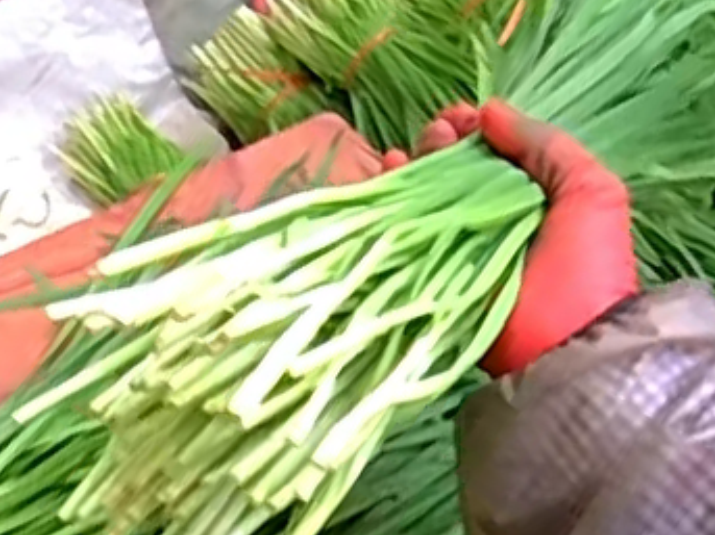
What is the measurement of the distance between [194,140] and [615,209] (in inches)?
35.32

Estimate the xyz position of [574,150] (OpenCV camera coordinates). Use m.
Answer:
(0.086, -0.046, 0.473)

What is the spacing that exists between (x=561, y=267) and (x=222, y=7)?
105.2 centimetres

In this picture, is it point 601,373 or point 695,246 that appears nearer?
point 601,373

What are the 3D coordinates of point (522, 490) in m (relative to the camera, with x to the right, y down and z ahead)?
(0.060, 0.082, 0.434)

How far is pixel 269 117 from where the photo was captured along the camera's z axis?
45.84 inches

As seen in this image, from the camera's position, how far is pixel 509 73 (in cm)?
54.6

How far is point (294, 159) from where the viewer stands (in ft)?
2.652

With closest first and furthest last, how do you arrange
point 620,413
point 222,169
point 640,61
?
point 620,413, point 640,61, point 222,169

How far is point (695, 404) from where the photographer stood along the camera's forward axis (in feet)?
1.355

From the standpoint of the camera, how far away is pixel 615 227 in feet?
1.509

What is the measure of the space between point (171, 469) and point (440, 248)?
0.113 metres

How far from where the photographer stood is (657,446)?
40.6cm

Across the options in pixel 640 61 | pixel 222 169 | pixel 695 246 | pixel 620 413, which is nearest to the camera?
pixel 620 413

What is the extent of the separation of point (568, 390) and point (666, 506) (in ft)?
0.172

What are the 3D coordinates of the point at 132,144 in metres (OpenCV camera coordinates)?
(-0.221, -0.121, 1.185)

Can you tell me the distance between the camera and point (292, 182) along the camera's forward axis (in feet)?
2.620

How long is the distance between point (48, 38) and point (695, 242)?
681 millimetres

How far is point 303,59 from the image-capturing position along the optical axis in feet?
3.740

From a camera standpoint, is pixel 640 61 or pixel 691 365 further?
pixel 640 61

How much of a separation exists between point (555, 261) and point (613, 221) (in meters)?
0.028

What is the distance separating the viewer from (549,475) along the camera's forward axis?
427mm
